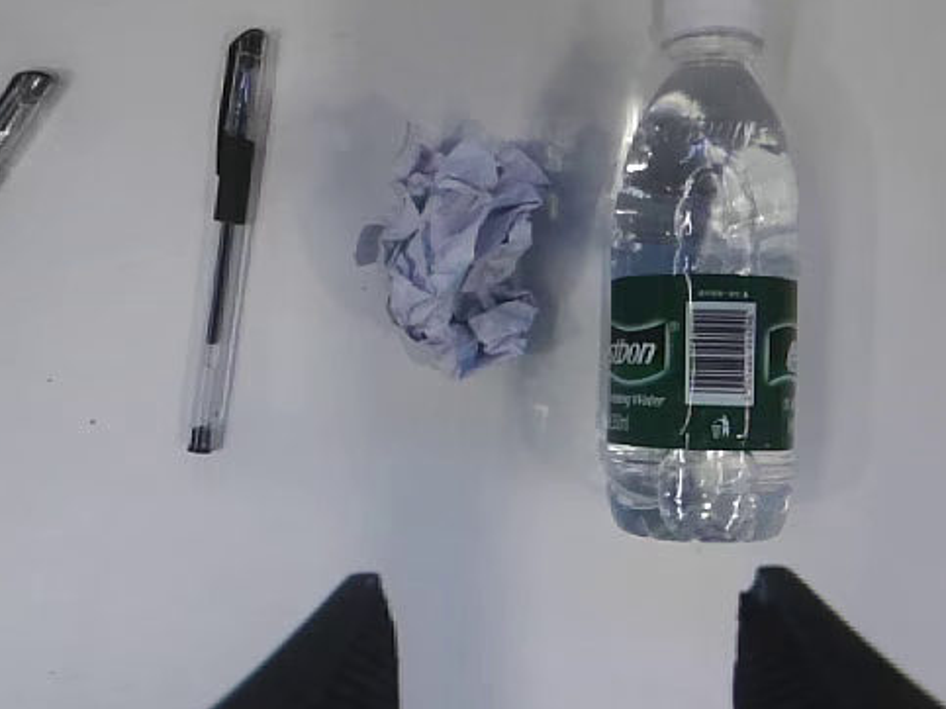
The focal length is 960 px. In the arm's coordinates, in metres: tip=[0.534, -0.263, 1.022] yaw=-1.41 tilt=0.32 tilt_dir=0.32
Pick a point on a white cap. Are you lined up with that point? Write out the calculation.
White cap: at (709, 2)
Going straight down, the gripper lands at: (580, 396)
Error right in the picture ≈ 0.041 m
Error up in the picture ≈ 0.128 m
Picture right, in the arm's axes = (cos(yaw), sin(yaw)) = (cos(-1.41), sin(-1.41)) = (0.160, -0.987)
Picture up, in the arm's axes = (-sin(yaw), cos(yaw)) = (0.987, 0.160)
Move = error right × picture right + error up × picture up = 0.041 × (0.160, -0.987) + 0.128 × (0.987, 0.160) = (0.133, -0.020) m
Target = tip + move = (0.534, -0.263) + (0.133, -0.020) = (0.667, -0.283) m
Distance to move = √(0.133² + (-0.020)²) = 0.134 m
Lined up (within 0.02 m)? 0.134 ≥ 0.02, so no
